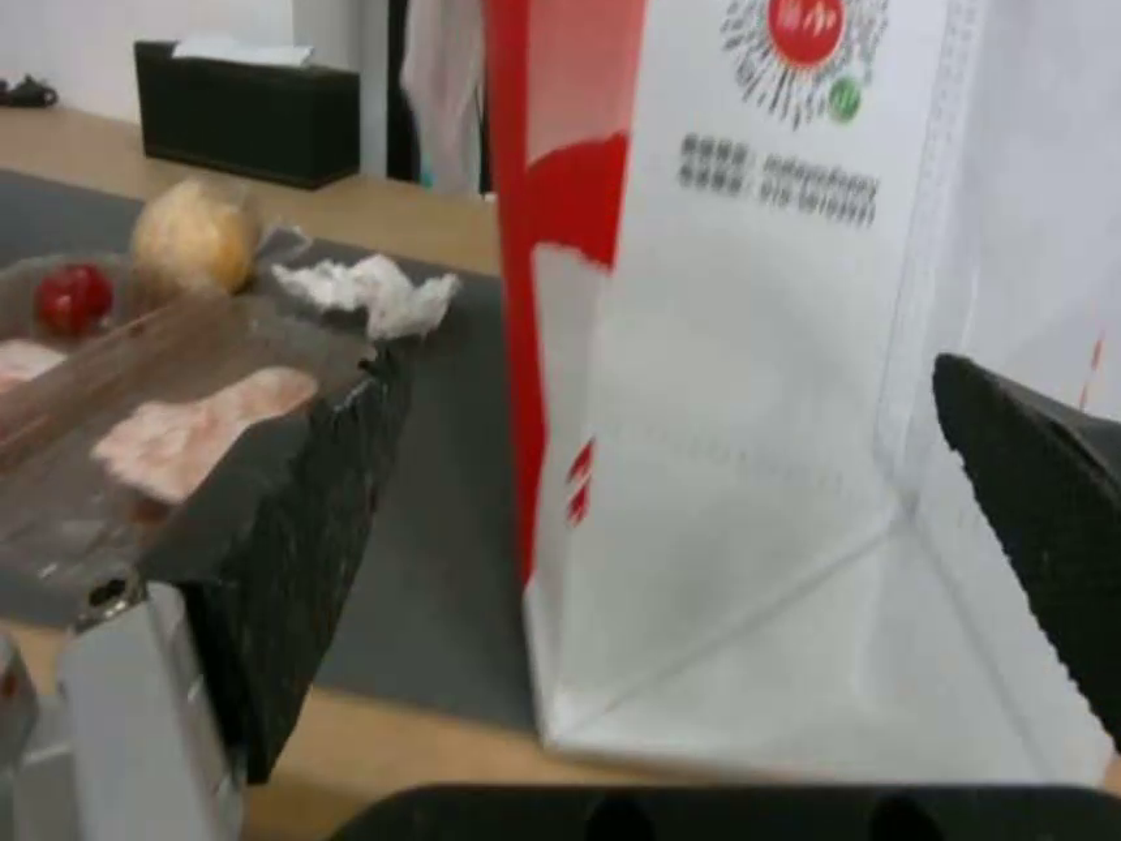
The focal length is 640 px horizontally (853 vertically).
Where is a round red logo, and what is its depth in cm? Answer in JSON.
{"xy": [807, 14], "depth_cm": 17.2}
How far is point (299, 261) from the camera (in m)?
0.553
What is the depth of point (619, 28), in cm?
18.0
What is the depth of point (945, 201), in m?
0.179
